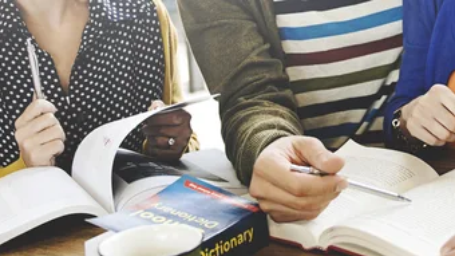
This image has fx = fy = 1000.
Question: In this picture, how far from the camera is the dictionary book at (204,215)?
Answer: Estimated at 101 cm.

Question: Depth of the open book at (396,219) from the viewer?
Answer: I'd estimate 97 cm.

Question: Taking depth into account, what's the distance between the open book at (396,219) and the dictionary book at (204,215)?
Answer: Best guess: 19 cm.

